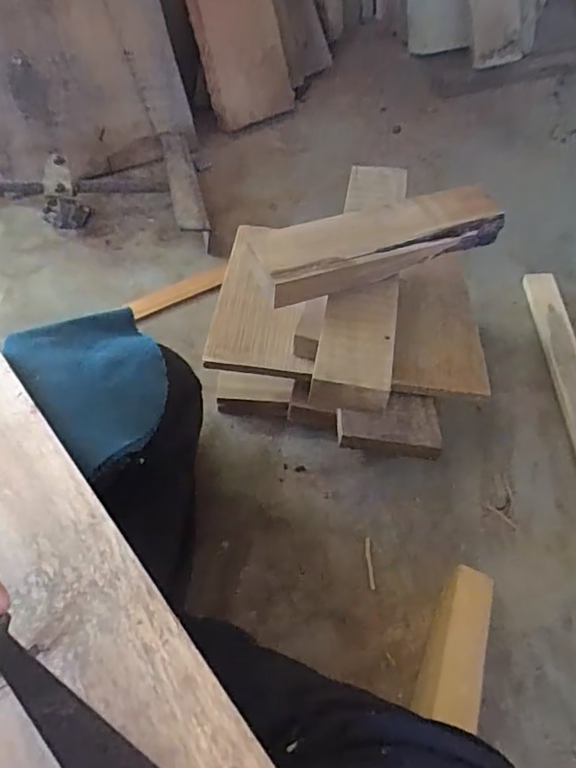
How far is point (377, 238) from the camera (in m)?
0.587
